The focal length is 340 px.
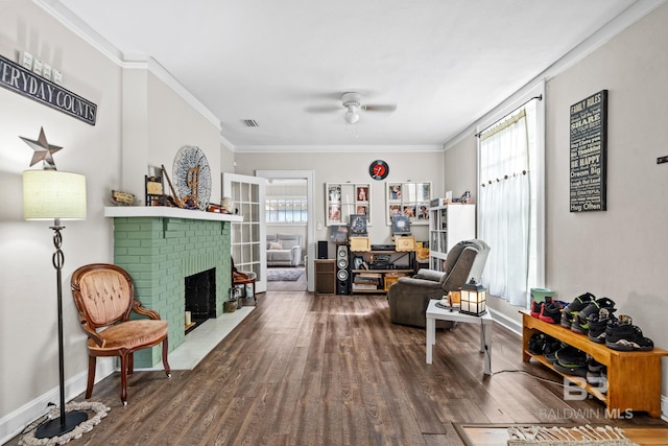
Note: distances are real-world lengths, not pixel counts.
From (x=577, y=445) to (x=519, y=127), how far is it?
9.84ft

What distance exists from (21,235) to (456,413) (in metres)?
2.85

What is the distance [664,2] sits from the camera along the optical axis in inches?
81.0

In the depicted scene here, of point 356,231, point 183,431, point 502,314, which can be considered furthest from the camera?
point 356,231

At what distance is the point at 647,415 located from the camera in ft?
6.81

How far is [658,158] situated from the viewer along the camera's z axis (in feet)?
6.93

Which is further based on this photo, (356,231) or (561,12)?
(356,231)

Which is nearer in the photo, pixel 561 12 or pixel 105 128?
pixel 561 12

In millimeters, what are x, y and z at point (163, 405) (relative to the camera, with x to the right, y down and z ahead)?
(-1131, 1210, 2256)

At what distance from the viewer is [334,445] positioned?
184 centimetres

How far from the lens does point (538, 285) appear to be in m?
3.34

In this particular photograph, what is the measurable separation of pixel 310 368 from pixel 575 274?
2.35 m

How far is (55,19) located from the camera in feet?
7.39

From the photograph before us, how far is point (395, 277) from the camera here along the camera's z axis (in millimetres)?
5797

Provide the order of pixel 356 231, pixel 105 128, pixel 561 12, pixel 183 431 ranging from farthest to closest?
pixel 356 231 → pixel 105 128 → pixel 561 12 → pixel 183 431

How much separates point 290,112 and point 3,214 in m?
3.09

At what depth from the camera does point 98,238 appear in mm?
2658

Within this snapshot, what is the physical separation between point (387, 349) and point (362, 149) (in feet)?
12.8

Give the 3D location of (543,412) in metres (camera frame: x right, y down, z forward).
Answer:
(1.32, 1.19, 2.15)

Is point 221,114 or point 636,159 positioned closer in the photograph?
point 636,159

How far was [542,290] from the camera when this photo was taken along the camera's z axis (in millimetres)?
2994

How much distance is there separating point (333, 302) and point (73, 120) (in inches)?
156

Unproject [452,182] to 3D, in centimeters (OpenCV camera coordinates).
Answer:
(201, -69, 577)
